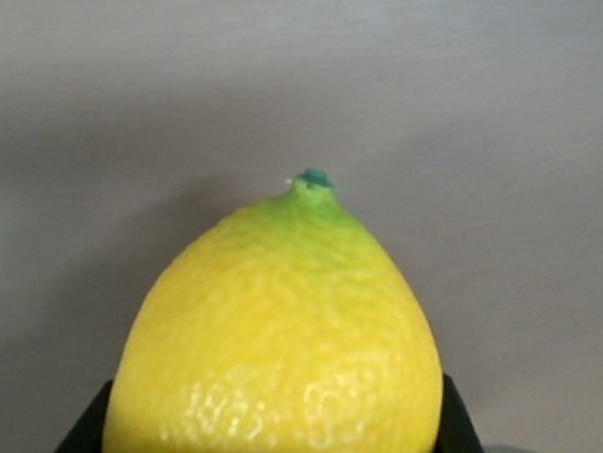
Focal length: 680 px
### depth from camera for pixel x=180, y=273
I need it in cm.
12.4 cm

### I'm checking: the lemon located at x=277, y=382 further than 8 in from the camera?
No

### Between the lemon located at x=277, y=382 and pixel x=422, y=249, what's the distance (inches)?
3.9 in

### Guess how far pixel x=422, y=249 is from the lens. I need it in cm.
19.5 cm

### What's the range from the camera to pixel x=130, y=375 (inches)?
4.6 in

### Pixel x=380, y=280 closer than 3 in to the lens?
No

